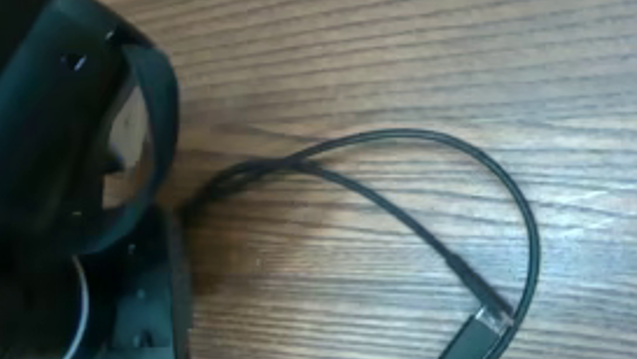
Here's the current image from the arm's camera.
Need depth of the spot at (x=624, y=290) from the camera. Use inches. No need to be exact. Looks like 12 in.
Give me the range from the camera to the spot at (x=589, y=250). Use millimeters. It's roughly 321 mm from the lens.
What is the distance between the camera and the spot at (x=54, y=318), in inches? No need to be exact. About 9 in from the camera.
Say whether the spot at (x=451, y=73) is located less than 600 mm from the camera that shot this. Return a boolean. True
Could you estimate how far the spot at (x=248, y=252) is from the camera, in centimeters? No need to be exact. The spot at (x=248, y=252) sits about 36 cm away.
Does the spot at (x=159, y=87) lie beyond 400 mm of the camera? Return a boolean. False
